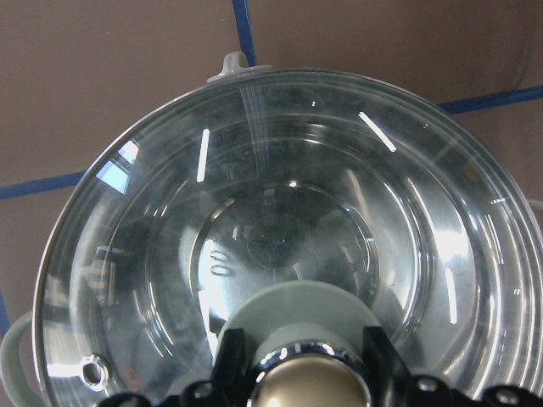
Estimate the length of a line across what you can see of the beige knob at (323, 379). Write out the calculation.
True span: about 3.3 cm
Edge pixels: (262, 379), (361, 379)
Apparent span = 361 - 262 = 99 px
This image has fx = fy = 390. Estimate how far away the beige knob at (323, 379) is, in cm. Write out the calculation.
Depth = focal length * true span / apparent span = 390 * 3.3 / 99 = 13.0 cm
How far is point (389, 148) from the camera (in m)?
0.21
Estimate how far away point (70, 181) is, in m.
0.31
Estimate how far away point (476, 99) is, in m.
0.31
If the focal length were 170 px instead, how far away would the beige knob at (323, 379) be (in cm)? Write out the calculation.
Depth = focal length * true span / apparent span = 170 * 3.3 / 99 = 5.7 cm
